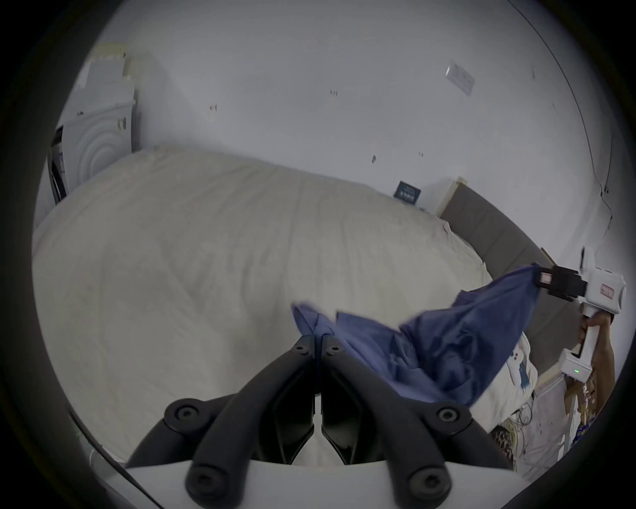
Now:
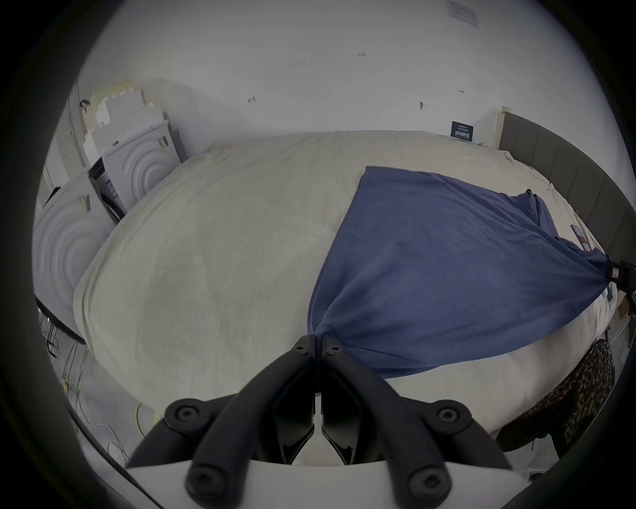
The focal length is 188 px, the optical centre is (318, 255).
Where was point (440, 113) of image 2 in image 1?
[391, 170]
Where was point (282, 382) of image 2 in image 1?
on the gripper
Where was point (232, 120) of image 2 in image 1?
[189, 123]
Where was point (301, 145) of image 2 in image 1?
[230, 177]
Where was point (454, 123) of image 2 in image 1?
[402, 184]
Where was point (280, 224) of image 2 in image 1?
[159, 282]
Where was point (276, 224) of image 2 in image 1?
[156, 281]
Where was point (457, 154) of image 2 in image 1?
[386, 221]
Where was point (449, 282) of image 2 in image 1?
hidden
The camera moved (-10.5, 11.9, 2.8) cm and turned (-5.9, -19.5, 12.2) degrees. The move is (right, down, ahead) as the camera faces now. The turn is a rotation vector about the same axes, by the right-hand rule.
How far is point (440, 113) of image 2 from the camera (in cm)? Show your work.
In image 1: (391, 170)
Lens distortion: too large to triangulate
Depth ≈ 74.1 cm
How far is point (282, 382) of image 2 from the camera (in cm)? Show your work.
In image 1: it moves with the camera, so can't triangulate
Depth ≈ 6.2 cm
